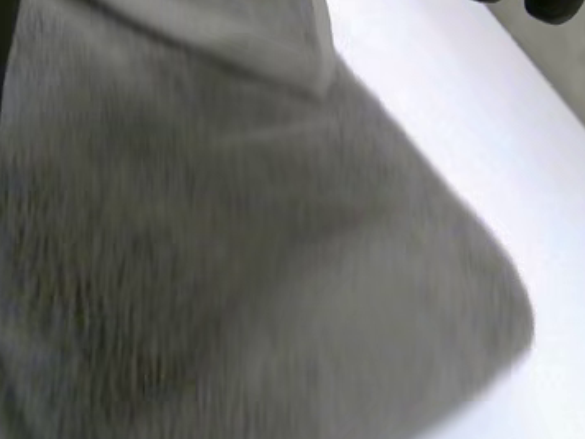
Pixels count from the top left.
the spot at pixel 569,421 vs the spot at pixel 488,175, which is further away
The spot at pixel 488,175
Estimate the camera's range to the spot at pixel 418,22.
Approximately 0.537 m
Which has more distance from the camera: the spot at pixel 564,291 or the spot at pixel 511,41?
The spot at pixel 511,41
Please report the distance between the lens and the spot at pixel 352,2.
Approximately 0.495 m
If I'm looking through this camera, how far away is the spot at pixel 457,109?
Approximately 0.494 m
